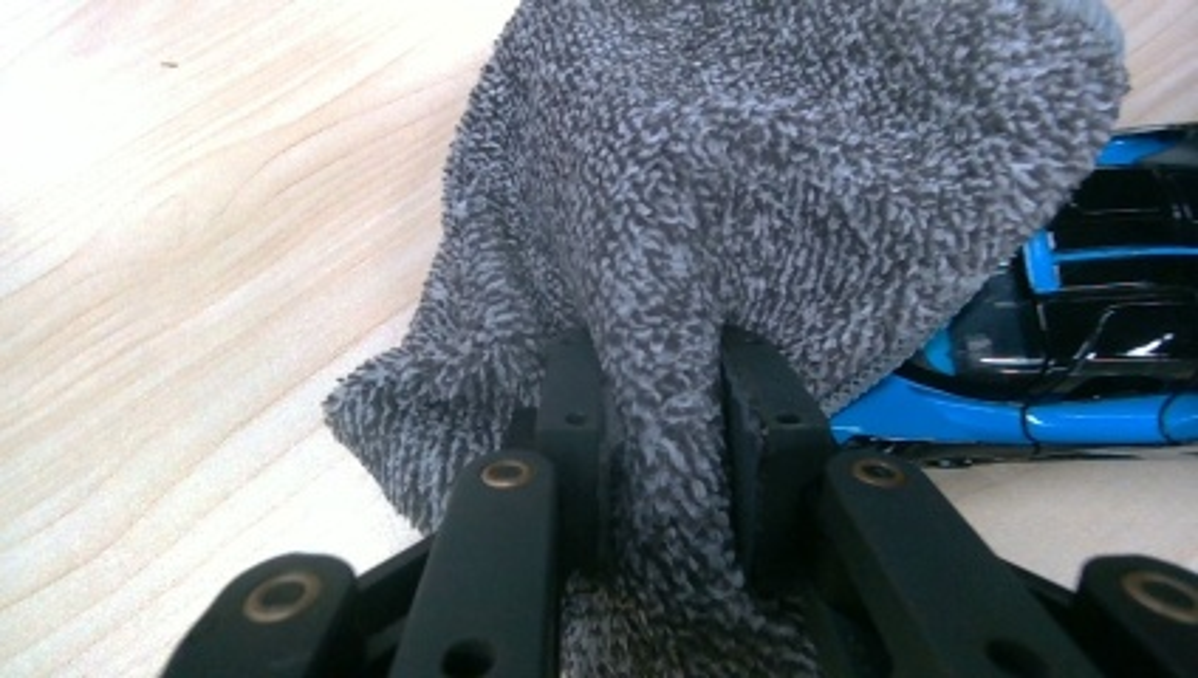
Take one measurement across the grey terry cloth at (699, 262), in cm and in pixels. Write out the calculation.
Actual size ≈ 9.1 cm
Opposite edges: (462, 130), (891, 369)
Size in pixels = √((891 − 462)² + (369 − 130)²) = 491 px
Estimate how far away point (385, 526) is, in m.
0.13
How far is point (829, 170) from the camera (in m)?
0.09
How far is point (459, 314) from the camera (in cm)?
10.4
